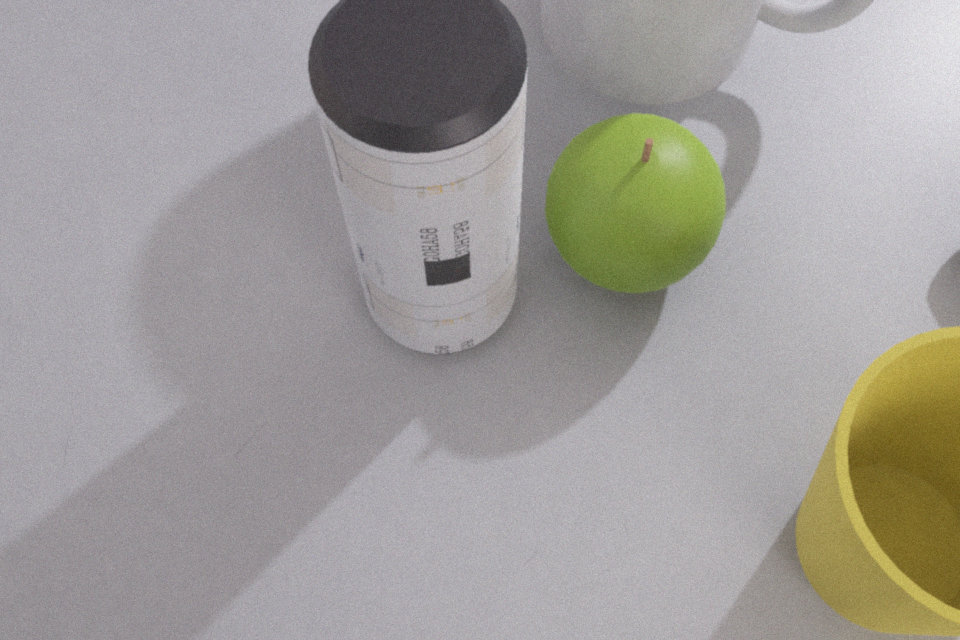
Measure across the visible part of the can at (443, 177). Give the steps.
True span ≈ 5.0 cm
Endpoints: (334, 177), (521, 177)
Span in pixels = 521 - 334 = 187 px
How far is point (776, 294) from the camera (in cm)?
37.2
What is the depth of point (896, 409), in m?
0.308
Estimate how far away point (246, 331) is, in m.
0.368
